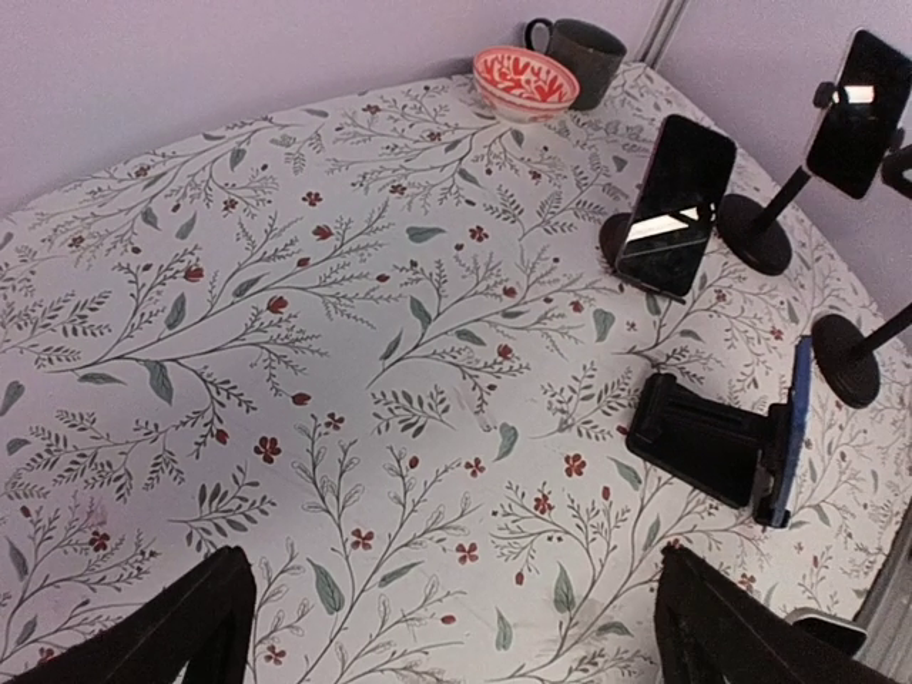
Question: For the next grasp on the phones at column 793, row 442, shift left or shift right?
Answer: right

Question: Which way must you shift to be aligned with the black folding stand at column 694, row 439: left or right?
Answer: right

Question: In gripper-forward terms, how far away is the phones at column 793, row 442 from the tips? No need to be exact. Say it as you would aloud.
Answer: eleven centimetres

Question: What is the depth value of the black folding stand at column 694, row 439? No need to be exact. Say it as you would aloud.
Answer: thirty-two centimetres

